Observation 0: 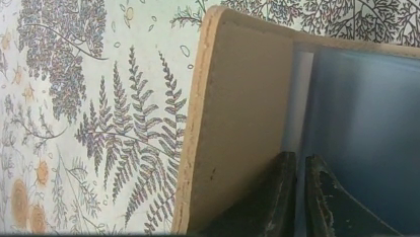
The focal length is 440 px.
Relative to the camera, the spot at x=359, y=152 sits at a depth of 0.125 m.
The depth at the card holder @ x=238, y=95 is 0.099 m.
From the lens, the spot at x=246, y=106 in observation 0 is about 0.102 m away.
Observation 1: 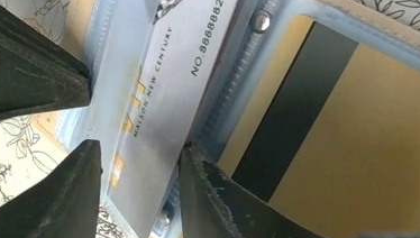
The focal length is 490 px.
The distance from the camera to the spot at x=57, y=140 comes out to 0.203 m.
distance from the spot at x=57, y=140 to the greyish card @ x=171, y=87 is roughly 0.071 m
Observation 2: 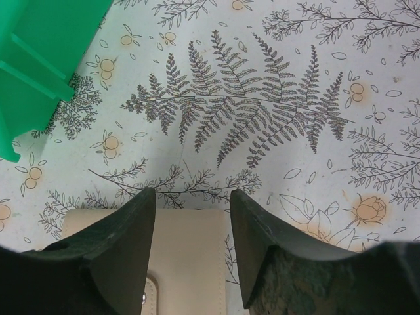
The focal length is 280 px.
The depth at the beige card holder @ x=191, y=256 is 0.178 m.
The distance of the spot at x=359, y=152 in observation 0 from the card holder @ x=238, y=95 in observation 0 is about 0.048 m.
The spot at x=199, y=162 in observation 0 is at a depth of 0.093 m.
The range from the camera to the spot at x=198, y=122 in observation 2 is 0.203 m.
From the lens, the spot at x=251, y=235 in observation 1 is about 0.080 m away.
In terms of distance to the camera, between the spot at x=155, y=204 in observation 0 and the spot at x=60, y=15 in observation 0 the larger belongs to the spot at x=60, y=15 in observation 0.
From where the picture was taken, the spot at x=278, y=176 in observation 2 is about 0.197 m away.
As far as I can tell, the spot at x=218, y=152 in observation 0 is 0.097 m from the camera.
